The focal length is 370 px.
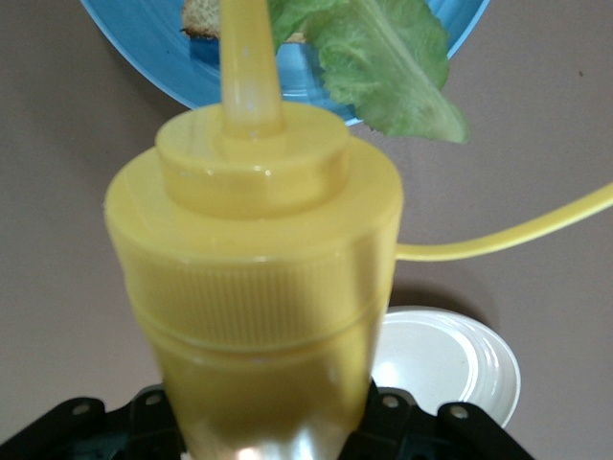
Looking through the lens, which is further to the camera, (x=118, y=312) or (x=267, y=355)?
(x=118, y=312)

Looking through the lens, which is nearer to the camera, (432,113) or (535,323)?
(432,113)

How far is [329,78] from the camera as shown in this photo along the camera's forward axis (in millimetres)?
177

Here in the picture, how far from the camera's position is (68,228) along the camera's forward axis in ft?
0.758

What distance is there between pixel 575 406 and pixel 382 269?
358mm

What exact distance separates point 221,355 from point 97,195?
183 mm

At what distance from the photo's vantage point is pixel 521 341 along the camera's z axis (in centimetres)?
30.8

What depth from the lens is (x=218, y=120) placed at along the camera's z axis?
0.105 m

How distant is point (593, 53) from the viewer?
21.4 cm

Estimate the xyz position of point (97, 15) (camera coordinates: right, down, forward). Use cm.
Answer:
(-9.1, -9.3, 15.8)

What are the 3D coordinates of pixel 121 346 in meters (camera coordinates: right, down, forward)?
(-0.140, 0.086, 0.275)

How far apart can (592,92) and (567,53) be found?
3.2 centimetres

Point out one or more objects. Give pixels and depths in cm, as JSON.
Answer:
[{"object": "thin yellow strap", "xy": [509, 241], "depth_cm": 25.9}]

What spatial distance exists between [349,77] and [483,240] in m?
0.154

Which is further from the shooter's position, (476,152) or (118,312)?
(118,312)

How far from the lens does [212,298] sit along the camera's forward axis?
79mm

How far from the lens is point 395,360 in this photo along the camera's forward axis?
29.8 centimetres

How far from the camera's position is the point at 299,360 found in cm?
9.0
